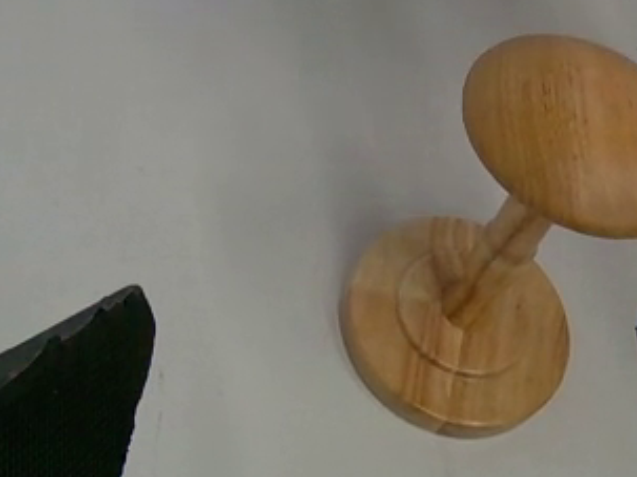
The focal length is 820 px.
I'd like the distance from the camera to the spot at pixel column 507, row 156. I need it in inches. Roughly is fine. 14
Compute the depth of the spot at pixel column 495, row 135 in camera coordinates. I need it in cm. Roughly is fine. 36
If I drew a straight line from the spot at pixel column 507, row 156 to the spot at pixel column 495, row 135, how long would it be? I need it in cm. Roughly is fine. 1
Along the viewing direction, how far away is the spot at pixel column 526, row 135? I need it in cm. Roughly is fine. 36
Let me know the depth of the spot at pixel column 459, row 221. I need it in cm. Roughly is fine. 57
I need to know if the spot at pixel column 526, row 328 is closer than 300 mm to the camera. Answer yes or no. no
